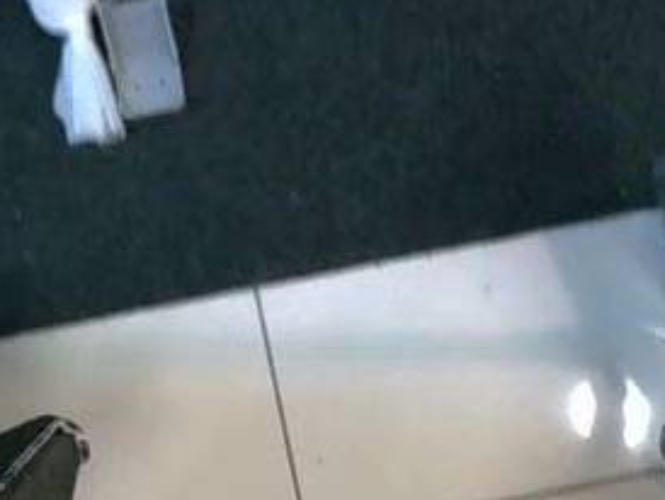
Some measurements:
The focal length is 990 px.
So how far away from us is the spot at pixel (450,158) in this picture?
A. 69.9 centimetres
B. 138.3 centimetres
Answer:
A. 69.9 centimetres
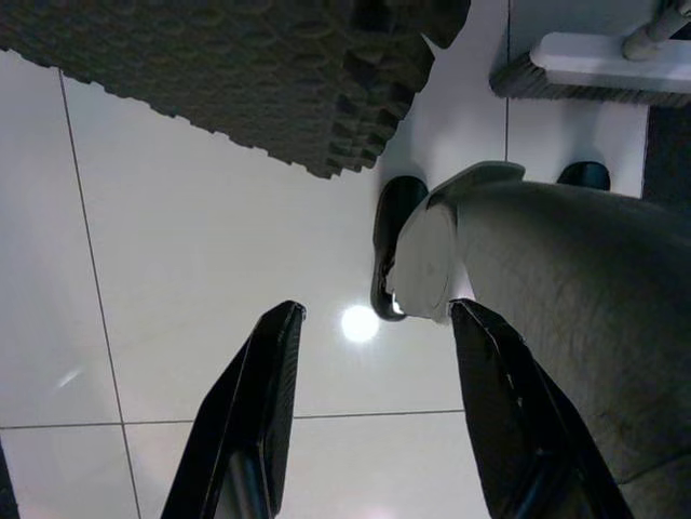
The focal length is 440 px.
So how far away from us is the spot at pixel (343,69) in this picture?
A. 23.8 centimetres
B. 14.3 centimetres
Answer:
B. 14.3 centimetres
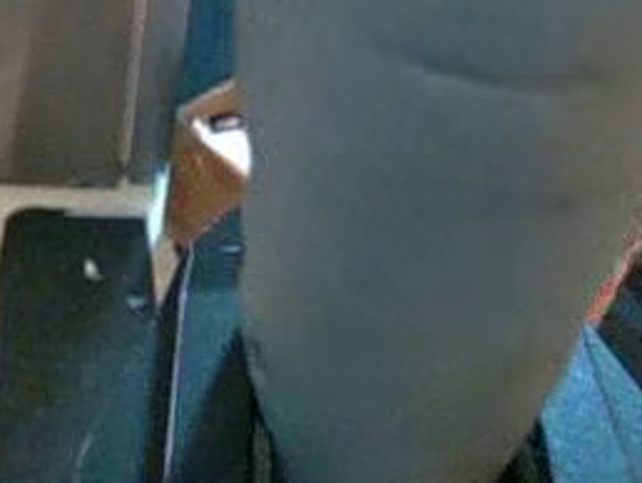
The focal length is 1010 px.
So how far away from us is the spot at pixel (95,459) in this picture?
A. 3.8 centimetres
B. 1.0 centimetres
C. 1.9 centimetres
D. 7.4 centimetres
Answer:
D. 7.4 centimetres
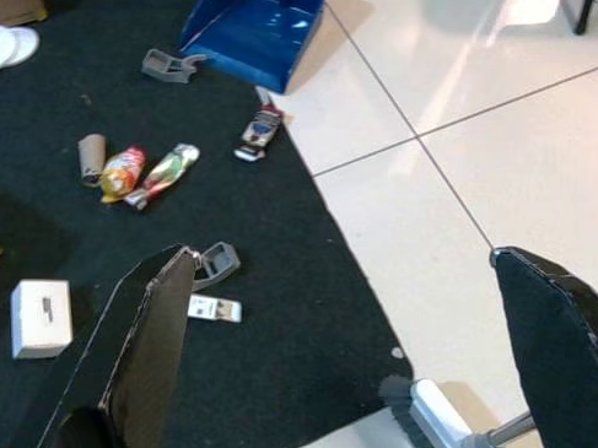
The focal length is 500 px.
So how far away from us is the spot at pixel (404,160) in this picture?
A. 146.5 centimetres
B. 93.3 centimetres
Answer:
B. 93.3 centimetres
